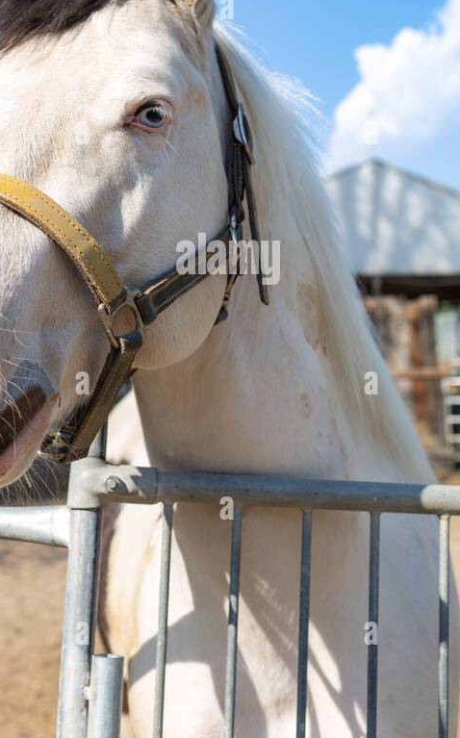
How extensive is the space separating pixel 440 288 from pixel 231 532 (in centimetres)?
1921

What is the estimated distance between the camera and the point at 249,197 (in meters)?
1.67

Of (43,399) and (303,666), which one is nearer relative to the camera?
(43,399)

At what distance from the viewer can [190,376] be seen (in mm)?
1650

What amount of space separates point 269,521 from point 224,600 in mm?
199

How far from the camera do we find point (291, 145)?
6.26 ft

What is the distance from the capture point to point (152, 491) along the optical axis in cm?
148

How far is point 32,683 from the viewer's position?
526cm

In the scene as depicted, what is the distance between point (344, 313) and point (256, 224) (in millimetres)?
377

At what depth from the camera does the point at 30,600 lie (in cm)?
704

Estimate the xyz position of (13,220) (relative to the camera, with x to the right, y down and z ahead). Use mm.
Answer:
(-343, -236, 1256)

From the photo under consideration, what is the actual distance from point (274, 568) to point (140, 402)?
0.45 meters

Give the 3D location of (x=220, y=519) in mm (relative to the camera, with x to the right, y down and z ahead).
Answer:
(-19, 313, 1721)

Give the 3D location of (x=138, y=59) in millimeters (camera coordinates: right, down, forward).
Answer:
(-165, -556, 1397)

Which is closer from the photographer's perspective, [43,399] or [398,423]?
[43,399]

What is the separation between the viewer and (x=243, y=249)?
5.37 ft

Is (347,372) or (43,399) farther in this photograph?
(347,372)

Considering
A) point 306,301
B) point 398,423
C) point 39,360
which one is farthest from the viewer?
point 398,423

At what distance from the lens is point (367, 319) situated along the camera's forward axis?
2148 mm

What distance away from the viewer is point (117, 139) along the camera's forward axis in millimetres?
1368

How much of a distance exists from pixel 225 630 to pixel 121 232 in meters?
0.91

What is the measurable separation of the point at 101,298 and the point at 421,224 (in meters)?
16.9

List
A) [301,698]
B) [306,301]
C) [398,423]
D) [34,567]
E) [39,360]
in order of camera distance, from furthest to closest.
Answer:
[34,567] → [398,423] → [306,301] → [301,698] → [39,360]
